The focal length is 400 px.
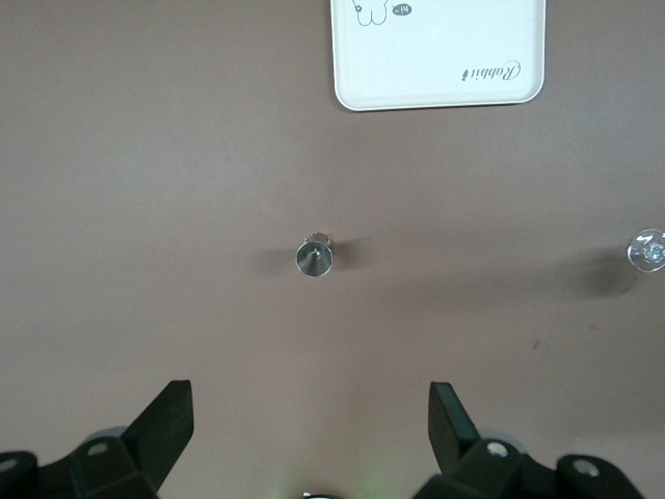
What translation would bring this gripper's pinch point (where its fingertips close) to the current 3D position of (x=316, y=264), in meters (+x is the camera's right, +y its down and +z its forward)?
(-0.018, -0.047, 0.436)

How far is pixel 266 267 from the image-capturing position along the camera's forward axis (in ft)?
2.098

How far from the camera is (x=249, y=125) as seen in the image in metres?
0.606

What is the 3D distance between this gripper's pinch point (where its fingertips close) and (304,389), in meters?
0.534

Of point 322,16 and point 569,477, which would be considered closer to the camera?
point 569,477

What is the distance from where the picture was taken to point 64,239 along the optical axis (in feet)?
2.069

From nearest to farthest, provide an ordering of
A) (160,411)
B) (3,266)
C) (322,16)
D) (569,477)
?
(569,477), (160,411), (322,16), (3,266)

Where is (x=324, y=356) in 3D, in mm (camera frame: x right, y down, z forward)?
(-18, 168, 662)

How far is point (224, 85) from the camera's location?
1.959 ft

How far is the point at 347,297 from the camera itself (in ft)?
2.124

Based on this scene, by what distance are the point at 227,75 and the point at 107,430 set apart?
608 mm

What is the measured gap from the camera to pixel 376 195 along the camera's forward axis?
623 mm

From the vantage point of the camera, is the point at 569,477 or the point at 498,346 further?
the point at 498,346

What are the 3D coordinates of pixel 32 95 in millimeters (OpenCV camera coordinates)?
(-453, -237, 597)

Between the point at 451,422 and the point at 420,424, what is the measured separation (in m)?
0.618

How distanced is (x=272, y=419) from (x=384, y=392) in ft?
0.640

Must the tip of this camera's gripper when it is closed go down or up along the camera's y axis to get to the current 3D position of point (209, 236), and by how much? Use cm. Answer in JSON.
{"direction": "up", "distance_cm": 9.0}

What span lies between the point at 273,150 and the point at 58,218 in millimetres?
356

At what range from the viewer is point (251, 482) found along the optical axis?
69.7cm

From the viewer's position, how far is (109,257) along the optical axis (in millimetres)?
636

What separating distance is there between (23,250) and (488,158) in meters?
0.743

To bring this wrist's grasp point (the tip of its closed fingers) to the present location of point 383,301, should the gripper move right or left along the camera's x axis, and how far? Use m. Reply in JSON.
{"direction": "right", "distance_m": 0.088}

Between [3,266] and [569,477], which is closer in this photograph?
[569,477]

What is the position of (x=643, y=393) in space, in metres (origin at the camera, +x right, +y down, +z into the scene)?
(0.519, 0.235, 0.674)

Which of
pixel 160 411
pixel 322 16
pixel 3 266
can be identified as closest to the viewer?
pixel 160 411

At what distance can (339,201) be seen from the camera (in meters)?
0.624

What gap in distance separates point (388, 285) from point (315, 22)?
40.9 cm
